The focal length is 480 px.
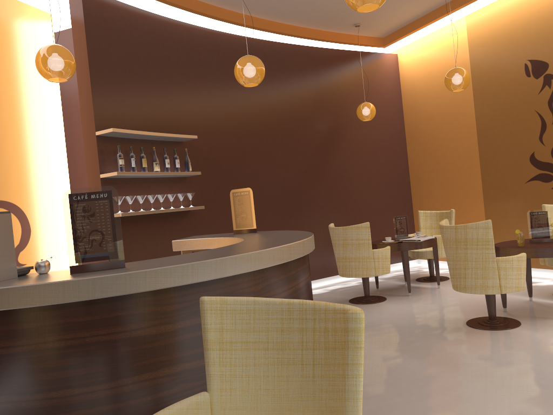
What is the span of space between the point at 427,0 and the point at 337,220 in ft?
11.5

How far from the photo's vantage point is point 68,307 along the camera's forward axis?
2.15 metres

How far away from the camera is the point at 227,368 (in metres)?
1.78

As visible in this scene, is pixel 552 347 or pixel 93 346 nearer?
pixel 93 346

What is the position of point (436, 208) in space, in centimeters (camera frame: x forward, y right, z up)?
(812, 270, -2)

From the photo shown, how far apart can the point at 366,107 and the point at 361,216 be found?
5.99 feet

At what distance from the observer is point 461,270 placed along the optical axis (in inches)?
173

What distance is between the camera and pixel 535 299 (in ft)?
17.5

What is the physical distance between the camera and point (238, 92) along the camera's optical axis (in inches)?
267

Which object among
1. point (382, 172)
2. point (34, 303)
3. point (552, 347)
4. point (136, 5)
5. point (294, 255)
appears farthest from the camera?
point (382, 172)

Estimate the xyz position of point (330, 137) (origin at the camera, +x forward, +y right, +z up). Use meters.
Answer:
(7.79, 0.87, 1.14)

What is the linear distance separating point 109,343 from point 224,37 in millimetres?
5397

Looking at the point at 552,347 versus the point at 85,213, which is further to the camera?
the point at 552,347

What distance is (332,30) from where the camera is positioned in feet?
25.0

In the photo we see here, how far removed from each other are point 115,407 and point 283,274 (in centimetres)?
112

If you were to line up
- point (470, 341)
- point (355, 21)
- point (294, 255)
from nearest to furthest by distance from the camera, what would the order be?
point (294, 255) < point (470, 341) < point (355, 21)

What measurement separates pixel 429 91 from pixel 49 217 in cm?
609

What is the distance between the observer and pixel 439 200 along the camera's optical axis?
8.03 m

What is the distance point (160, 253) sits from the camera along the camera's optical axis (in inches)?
221

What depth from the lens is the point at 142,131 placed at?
18.2 feet

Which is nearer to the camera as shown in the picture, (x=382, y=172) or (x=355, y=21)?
(x=355, y=21)

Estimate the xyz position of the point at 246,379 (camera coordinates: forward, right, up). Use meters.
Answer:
(1.77, -0.11, -0.64)

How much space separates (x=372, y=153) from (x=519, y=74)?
8.32 ft
